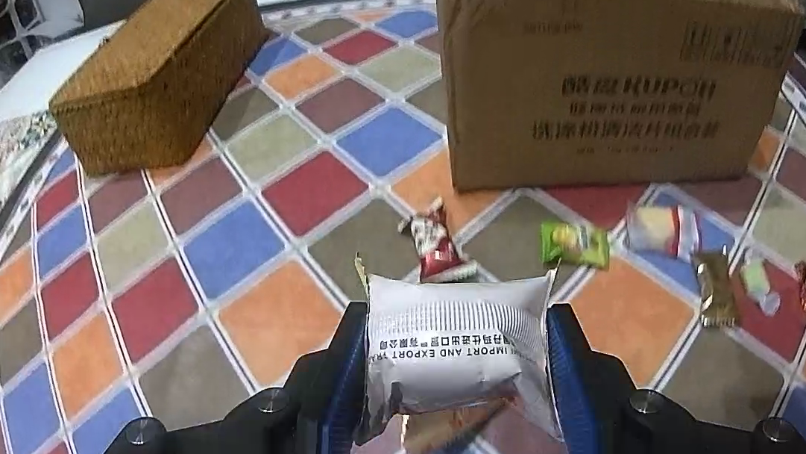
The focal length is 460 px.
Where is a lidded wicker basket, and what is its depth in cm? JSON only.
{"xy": [166, 72], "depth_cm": 32.1}
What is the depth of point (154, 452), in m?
0.055
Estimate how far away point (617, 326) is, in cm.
24.9
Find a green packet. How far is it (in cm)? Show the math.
Location: (574, 246)
Edges: (539, 242), (610, 247)
Size in pixels = √((610 - 539)² + (247 - 242)²) = 71 px
Real size ≈ 4.6 cm
Distance from the camera = focal length · real size / size in pixels = 460 · 4.6 / 71 = 29.8 cm
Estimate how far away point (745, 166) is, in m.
0.305
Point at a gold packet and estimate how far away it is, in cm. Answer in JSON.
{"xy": [718, 289], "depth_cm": 24.8}
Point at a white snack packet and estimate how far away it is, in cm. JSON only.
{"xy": [457, 341], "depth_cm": 9.7}
